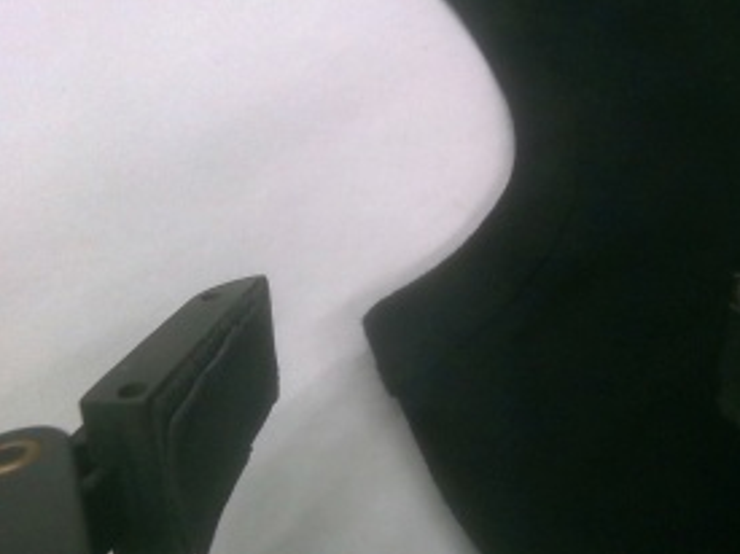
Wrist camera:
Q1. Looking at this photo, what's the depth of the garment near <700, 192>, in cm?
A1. 16 cm.

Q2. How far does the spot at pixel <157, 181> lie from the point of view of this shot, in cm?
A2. 15 cm.

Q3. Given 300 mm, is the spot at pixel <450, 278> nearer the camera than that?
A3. Yes.

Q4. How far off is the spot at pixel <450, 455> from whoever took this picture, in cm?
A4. 13 cm.

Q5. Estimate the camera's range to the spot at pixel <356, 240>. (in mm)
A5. 146 mm.

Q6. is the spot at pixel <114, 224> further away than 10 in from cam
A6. No.

